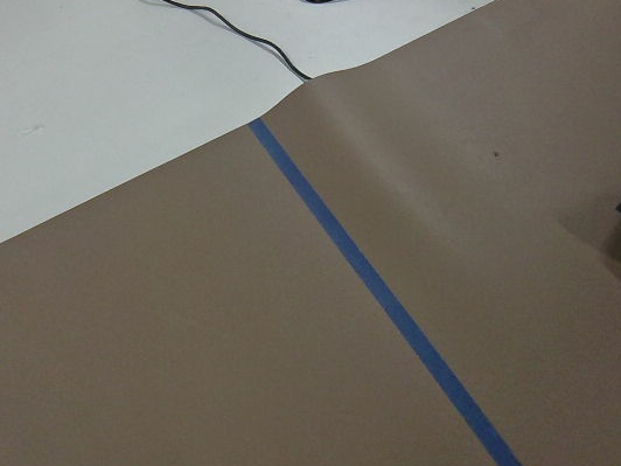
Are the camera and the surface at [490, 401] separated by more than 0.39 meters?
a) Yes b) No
b)
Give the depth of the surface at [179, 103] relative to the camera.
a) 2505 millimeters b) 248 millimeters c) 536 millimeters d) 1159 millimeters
c)
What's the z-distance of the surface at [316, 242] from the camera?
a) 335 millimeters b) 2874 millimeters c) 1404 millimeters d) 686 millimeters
a)
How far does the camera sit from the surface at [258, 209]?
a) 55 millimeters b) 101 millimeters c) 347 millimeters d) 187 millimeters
c)
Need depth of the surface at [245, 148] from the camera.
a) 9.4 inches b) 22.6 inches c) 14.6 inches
c)
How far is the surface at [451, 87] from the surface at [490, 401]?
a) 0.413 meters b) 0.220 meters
b)
